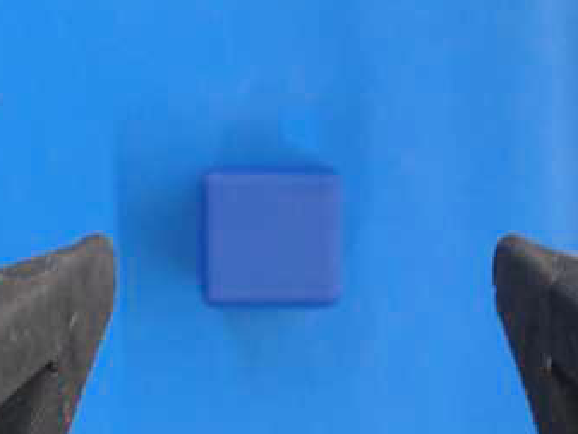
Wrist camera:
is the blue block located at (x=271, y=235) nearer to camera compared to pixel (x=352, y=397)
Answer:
Yep
